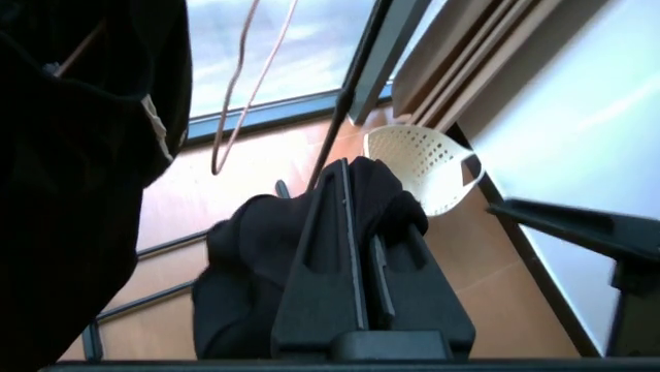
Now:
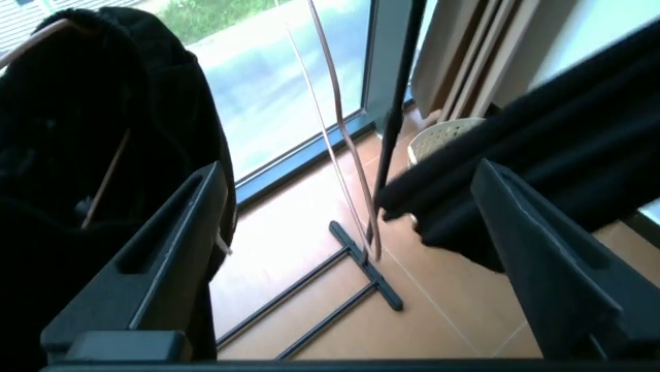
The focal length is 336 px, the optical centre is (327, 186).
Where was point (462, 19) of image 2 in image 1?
[450, 38]
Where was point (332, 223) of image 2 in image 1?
[279, 182]
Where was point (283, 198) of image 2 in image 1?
[242, 145]
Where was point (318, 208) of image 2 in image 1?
[271, 165]
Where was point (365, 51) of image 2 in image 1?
[359, 36]
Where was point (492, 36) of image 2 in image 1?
[470, 64]
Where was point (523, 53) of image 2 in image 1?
[494, 89]
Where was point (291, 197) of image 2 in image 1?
[250, 147]
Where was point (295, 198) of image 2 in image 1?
[253, 149]
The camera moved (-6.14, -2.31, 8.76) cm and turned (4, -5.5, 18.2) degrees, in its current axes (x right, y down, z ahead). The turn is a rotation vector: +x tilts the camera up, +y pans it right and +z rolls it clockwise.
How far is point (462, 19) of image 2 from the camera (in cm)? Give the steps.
Same point in image 1: (450, 38)
Lens distortion: small
Without the rotation = (450, 38) rotated by (-4, 5.5, -18.2) degrees = (433, 25)
Parallax in x = 433 - 462 = -29 px
Pixels from centre = 433 - 327 = 106 px
Depth = (focal length * move right - pixels from centre * move ahead) / parallax = (336 * (-6.14) - 106 * 8.76) / (-29) = (-2063.04 - 928.56) / (-29) = -2991.6 / (-29) = 103.2 cm
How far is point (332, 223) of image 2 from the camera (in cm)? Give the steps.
Same point in image 1: (279, 182)
Lens distortion: small
Without the rotation = (279, 182) rotated by (-4, 5.5, -18.2) degrees = (316, 215)
Parallax in x = 316 - 332 = -16 px
Pixels from centre = 316 - 327 = -11 px
Depth = (focal length * move right - pixels from centre * move ahead) / parallax = (336 * (-6.14) - (-11) * 8.76) / (-16) = (-2063.04 - (-96.36)) / (-16) = -1966.68 / (-16) = 122.9 cm
